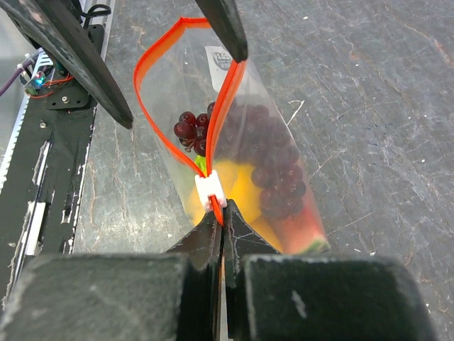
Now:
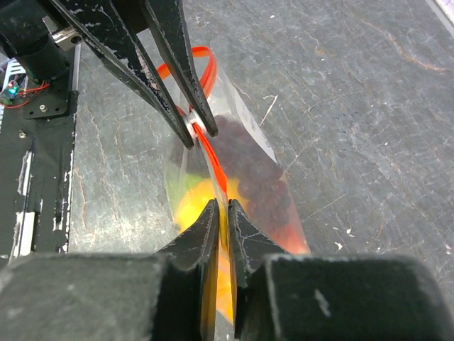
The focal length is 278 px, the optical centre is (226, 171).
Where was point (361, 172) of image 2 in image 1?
[391, 190]
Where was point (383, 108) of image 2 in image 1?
[422, 121]
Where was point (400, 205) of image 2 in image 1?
[435, 231]
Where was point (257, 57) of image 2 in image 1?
[286, 59]
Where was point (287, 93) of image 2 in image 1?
[315, 98]
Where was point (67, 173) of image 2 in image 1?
[81, 166]
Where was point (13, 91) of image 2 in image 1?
[39, 82]
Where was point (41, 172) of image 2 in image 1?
[56, 164]
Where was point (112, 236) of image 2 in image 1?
[118, 234]
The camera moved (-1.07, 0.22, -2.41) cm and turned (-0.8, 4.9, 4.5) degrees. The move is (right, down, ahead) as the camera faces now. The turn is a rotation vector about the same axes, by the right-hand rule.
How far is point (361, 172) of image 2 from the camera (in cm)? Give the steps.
In image 1: (391, 190)
Lens distortion: small
Without the rotation = (391, 190) rotated by (0.8, -4.9, -4.5) degrees = (361, 174)
Disparity in y = 174 - 172 = 2 px, too small to triangulate
Estimated depth ~ 40.3 cm
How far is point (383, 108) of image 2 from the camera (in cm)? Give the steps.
In image 1: (422, 121)
Lens distortion: small
Without the rotation = (422, 121) rotated by (0.8, -4.9, -4.5) degrees = (385, 106)
Disparity in x = 385 - 383 = 2 px, too small to triangulate
Estimated depth ~ 45.2 cm
